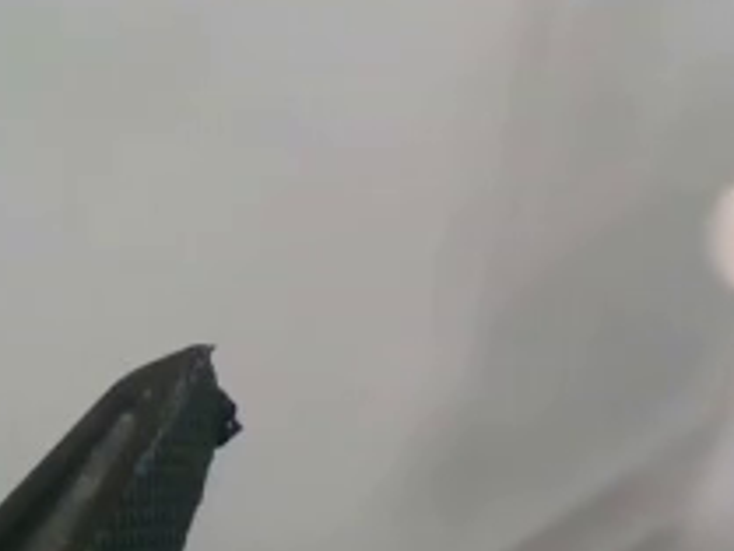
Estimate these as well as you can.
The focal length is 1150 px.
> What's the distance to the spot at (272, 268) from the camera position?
41 cm
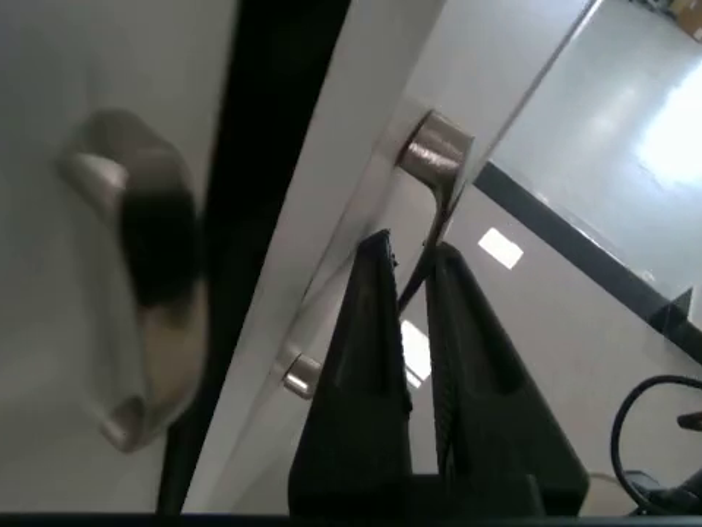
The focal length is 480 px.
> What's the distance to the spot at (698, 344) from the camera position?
135 cm
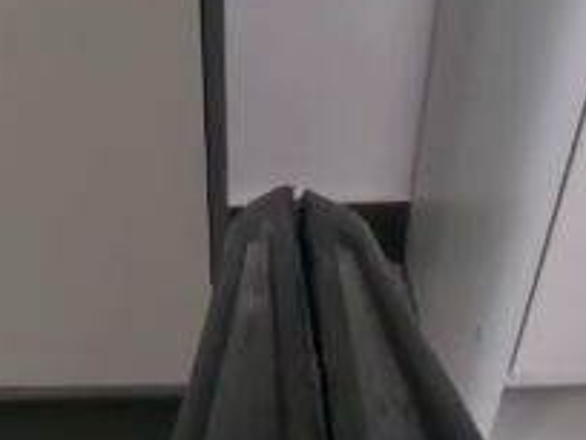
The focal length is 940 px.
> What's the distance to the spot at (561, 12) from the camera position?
51 cm
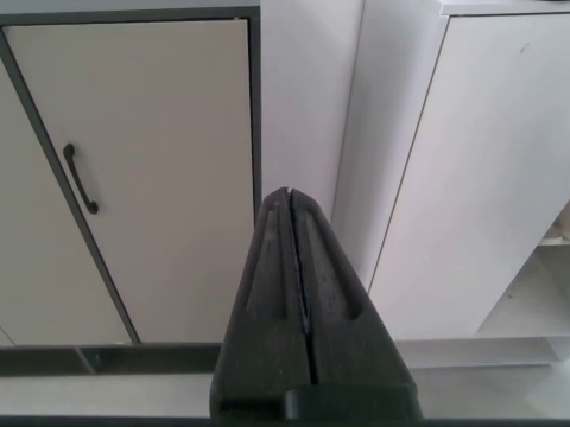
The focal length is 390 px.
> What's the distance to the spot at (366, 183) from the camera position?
66 cm
